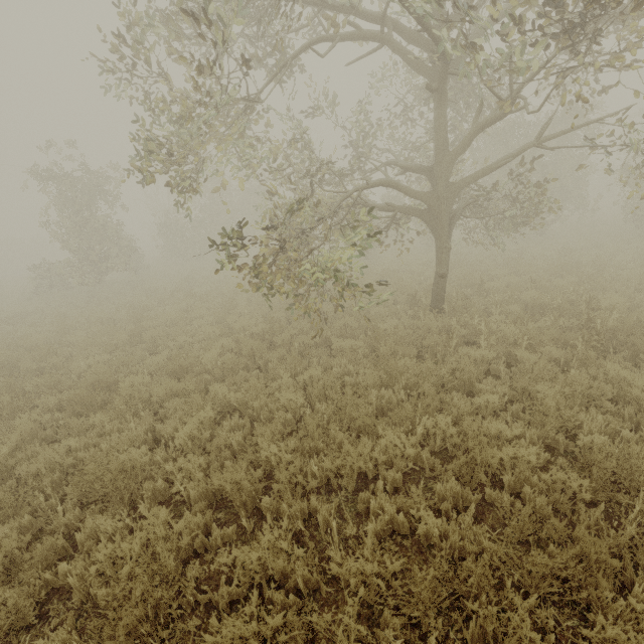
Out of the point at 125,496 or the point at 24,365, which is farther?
the point at 24,365

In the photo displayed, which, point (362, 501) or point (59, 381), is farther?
point (59, 381)

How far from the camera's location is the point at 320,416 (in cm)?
556

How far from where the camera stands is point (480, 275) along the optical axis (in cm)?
1122

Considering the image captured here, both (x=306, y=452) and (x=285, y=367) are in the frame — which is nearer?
(x=306, y=452)

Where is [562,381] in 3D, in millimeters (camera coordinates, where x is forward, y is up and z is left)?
(5398, -1004, -4040)

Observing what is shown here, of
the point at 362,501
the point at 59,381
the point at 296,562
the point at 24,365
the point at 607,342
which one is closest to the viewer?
the point at 296,562

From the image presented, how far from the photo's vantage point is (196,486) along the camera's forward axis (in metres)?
4.30

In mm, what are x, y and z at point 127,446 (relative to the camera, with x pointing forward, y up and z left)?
(5273, -2035, 3189)

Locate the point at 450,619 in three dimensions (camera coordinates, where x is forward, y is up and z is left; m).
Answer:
(2.97, -2.75, -1.18)

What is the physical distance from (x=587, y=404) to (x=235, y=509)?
18.2ft

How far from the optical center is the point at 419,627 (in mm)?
2943

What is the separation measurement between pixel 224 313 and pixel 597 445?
10.0m

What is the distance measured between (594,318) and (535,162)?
1406cm

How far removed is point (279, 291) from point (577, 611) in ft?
20.9

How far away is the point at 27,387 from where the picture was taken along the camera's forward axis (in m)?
7.49

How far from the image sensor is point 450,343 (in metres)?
6.86

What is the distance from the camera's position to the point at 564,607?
9.70ft

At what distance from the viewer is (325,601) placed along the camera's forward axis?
3.22 meters

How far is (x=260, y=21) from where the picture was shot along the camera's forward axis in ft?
21.5

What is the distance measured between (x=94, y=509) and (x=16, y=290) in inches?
960

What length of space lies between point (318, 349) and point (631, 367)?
6.37 metres

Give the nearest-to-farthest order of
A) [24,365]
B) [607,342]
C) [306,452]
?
1. [306,452]
2. [607,342]
3. [24,365]
